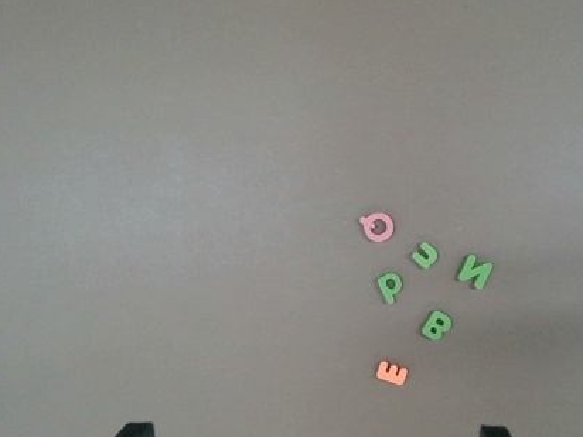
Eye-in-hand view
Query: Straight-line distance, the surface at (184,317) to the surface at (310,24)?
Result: ~36.2 centimetres
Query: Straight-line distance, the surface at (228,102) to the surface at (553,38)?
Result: ~37.6 centimetres
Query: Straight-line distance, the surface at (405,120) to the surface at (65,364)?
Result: ~47.8 centimetres
